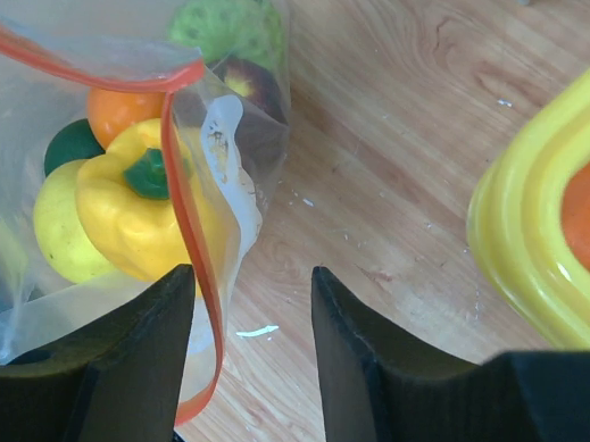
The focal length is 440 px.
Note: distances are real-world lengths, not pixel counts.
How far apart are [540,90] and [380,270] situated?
16.4 cm

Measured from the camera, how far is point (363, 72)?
0.327 metres

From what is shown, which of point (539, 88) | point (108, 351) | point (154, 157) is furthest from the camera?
point (539, 88)

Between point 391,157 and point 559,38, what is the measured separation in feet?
0.442

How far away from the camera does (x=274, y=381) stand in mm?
339

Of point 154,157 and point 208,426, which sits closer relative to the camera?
point 154,157

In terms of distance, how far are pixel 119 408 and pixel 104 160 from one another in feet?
0.456

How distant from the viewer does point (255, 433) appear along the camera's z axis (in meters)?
0.342

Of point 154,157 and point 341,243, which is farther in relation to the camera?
point 341,243

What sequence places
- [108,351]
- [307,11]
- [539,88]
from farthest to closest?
[307,11], [539,88], [108,351]

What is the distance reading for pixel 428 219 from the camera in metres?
0.320

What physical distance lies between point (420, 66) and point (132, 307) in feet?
0.934

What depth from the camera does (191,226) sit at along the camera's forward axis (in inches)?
5.02

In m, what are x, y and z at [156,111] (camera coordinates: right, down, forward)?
(-0.085, -0.067, 0.267)

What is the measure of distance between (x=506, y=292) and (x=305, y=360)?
0.262 m

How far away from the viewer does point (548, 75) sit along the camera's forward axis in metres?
0.306

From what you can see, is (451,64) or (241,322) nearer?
(451,64)

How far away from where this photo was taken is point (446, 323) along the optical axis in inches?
12.51

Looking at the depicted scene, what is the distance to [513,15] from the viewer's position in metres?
0.310

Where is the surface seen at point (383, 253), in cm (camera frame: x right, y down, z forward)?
(6.4, 2.4, 32.5)

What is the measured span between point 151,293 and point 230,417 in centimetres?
27.0

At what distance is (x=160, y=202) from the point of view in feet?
0.582

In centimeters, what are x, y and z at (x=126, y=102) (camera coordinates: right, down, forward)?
(-10.2, -7.1, 26.1)
